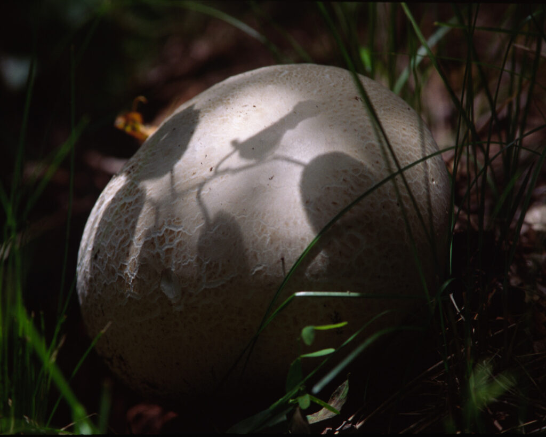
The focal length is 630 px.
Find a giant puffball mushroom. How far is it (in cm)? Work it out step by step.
Location: (257, 225)
Endpoints: (90, 335), (424, 124)
Apparent span = √((424 − 90)² + (335 − 124)²) = 395 px
Real span ≈ 24.0 cm
Depth = focal length × real span / apparent span = 630 × 24.0 / 395 = 38.3 cm
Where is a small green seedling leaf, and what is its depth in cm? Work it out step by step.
Location: (331, 404)
Endpoints: (313, 422), (348, 380)
Apparent span = √((348 − 313)² + (422 − 380)²) = 55 px
Real span ≈ 3.2 cm
Depth = focal length × real span / apparent span = 630 × 3.2 / 55 = 36.7 cm
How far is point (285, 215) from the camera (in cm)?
36.7
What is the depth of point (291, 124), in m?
0.40
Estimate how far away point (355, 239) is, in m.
0.36
